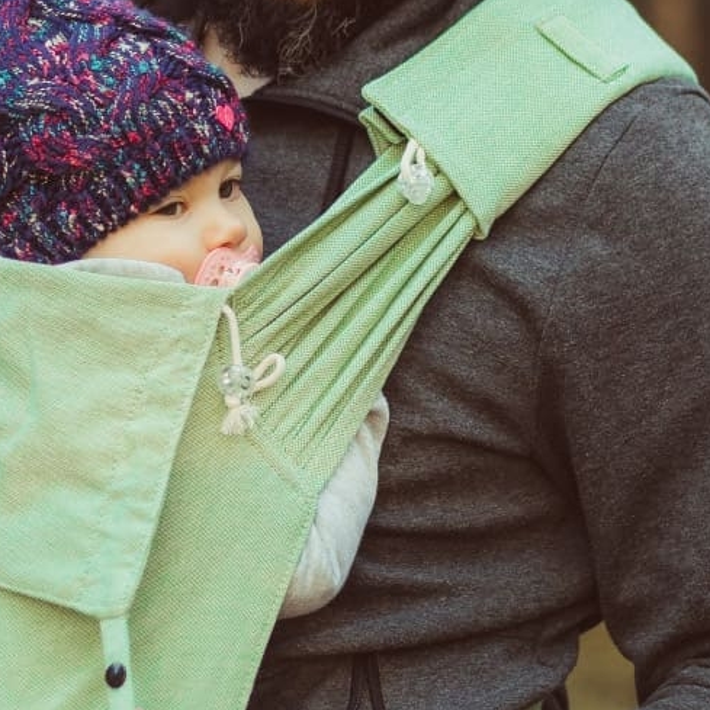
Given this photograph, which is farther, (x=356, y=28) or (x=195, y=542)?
(x=356, y=28)

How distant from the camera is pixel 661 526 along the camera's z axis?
2008 mm

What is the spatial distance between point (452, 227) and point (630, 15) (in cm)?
38

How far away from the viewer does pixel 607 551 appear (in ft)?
6.74

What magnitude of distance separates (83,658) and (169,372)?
29cm

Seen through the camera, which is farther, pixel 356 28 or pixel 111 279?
pixel 356 28

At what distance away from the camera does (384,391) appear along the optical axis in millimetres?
2039

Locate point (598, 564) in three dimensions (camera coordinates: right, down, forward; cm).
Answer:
(26, 22, 208)

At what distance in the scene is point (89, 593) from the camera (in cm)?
183

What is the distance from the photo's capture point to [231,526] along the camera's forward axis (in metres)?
1.89

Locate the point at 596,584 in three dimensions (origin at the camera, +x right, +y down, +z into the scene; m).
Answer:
(0.27, 0.25, 2.14)

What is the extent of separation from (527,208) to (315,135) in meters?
0.35

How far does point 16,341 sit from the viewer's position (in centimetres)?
190

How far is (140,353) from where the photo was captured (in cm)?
187

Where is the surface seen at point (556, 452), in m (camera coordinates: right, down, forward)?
(0.22, 0.10, 2.08)

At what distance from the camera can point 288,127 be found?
2.30m

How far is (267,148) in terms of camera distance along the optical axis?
2.30 metres

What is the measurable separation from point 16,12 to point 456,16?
19.9 inches

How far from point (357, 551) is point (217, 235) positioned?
37 cm

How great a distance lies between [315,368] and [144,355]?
0.17 metres
